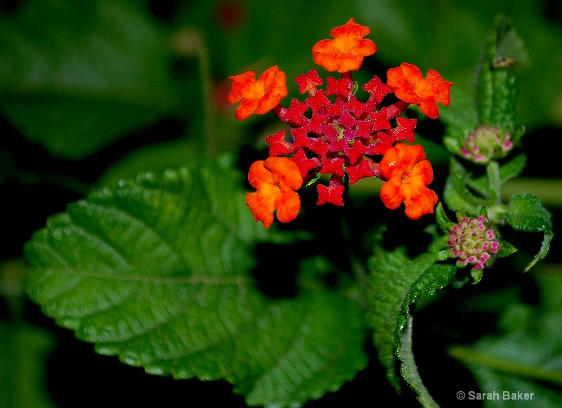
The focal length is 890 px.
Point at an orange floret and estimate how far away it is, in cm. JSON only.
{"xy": [407, 180], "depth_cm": 10.9}
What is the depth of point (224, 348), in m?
0.132
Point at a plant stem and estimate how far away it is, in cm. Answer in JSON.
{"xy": [494, 182], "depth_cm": 12.6}
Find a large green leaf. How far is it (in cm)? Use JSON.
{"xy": [191, 291], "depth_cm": 13.6}
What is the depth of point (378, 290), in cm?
12.4
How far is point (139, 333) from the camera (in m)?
0.129
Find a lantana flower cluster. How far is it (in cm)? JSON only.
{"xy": [342, 130], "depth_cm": 11.5}
